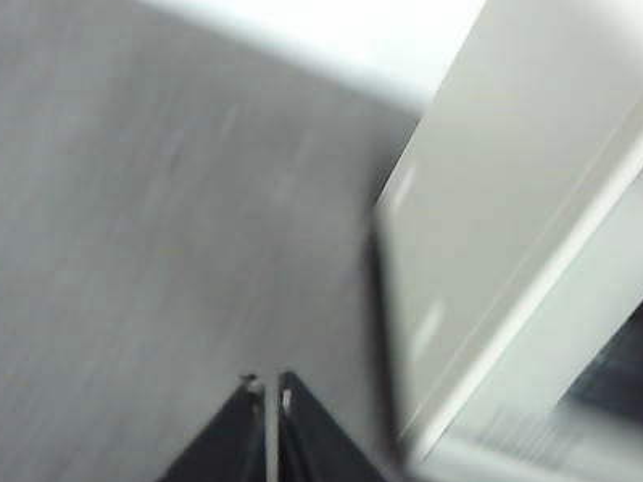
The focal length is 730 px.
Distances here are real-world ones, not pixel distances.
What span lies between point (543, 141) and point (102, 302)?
0.700 ft

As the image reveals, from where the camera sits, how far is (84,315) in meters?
0.34

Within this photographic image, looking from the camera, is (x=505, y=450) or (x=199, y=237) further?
(x=199, y=237)

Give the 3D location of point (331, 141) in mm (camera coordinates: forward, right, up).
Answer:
(623, 8, 85)

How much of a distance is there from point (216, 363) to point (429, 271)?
11.3cm

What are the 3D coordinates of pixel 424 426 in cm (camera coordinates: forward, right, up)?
(31.5, 4.3, -7.8)

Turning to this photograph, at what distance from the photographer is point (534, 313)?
270 millimetres

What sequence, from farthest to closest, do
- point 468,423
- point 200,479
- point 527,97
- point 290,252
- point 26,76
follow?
point 26,76, point 290,252, point 527,97, point 468,423, point 200,479

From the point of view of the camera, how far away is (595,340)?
0.28 meters

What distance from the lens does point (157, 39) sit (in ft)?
2.11

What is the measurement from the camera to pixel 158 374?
1.081 ft

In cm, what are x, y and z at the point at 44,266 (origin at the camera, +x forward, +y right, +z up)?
(35.3, -13.6, -1.3)

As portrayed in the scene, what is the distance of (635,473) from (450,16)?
1.609 ft

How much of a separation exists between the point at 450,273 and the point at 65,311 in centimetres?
17.9

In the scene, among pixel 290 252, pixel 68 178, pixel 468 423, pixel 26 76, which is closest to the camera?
pixel 468 423

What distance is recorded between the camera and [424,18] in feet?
2.30

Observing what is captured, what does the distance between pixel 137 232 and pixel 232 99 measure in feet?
0.77

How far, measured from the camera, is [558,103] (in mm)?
297

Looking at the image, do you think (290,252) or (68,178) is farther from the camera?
(290,252)

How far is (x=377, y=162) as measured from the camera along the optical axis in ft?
2.06

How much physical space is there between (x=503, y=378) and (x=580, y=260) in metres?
0.06

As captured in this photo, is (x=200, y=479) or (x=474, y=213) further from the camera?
(x=474, y=213)

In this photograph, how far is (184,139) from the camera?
0.52m
